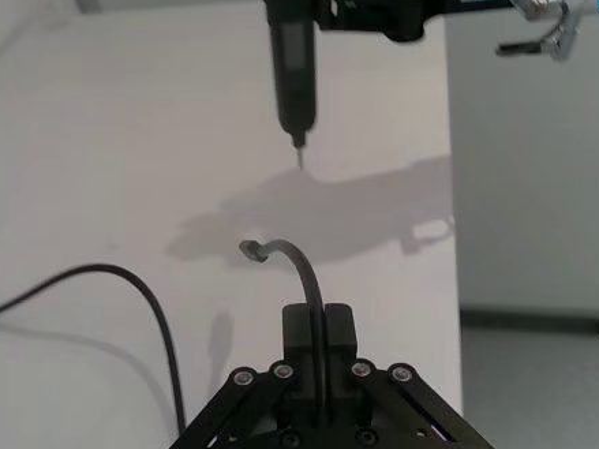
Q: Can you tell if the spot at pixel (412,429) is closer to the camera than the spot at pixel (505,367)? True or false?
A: true
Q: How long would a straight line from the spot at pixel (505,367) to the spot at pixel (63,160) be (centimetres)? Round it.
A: Measured in 3D, the distance from the spot at pixel (505,367) to the spot at pixel (63,160) is 108 centimeters.
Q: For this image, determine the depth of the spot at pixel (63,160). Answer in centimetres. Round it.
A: The camera sees the spot at pixel (63,160) at a depth of 46 centimeters.
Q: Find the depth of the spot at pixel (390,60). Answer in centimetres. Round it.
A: Relative to the camera, the spot at pixel (390,60) sits at a depth of 51 centimeters.
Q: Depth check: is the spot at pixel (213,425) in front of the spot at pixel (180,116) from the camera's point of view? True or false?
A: true
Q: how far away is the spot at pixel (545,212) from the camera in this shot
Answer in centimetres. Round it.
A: The spot at pixel (545,212) sits 98 centimeters from the camera.
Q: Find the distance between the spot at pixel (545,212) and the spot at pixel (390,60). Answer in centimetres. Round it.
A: The spot at pixel (545,212) and the spot at pixel (390,60) are 61 centimeters apart.
